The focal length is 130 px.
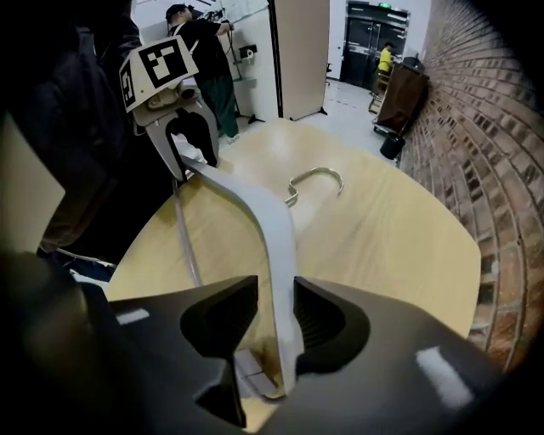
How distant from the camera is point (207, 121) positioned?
6.66 inches

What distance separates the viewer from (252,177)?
200 mm

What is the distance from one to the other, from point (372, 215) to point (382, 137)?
195.8 cm

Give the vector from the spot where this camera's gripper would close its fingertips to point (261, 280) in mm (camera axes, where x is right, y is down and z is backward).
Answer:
(-7, 19, -23)

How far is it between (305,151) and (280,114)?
1545 millimetres

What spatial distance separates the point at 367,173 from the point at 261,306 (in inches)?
9.67

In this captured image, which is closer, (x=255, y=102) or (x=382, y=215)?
(x=382, y=215)

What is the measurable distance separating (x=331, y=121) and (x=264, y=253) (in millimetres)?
2023

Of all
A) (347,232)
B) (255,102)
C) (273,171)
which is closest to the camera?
(347,232)

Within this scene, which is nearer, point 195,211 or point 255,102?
point 195,211

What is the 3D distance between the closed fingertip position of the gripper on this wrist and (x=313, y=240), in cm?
6.9

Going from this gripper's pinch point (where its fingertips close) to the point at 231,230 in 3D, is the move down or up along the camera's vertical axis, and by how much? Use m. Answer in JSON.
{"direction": "up", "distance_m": 0.032}

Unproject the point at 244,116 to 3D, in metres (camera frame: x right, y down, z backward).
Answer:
(-0.490, -1.581, -1.761)

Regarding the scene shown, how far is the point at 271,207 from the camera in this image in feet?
0.495

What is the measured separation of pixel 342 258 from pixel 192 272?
18.5 cm

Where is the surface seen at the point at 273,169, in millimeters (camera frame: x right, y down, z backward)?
(-2, -74, -204)

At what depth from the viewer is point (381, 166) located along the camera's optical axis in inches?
7.44

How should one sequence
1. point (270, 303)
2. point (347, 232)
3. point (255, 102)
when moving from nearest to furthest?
point (270, 303)
point (347, 232)
point (255, 102)

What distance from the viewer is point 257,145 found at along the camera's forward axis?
0.785 ft

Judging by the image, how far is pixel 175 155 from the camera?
151mm

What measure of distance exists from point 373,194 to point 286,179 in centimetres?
13.5

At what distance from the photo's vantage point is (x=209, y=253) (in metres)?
0.150

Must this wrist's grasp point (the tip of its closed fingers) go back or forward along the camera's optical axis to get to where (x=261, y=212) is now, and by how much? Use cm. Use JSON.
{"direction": "forward", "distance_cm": 4.2}

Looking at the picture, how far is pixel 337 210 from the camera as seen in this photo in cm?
16.0

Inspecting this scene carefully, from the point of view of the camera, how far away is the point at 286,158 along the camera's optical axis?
0.702ft

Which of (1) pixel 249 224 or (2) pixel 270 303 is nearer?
(2) pixel 270 303

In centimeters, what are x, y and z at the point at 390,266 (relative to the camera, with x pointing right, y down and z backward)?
(14.1, 6.4, -11.9)
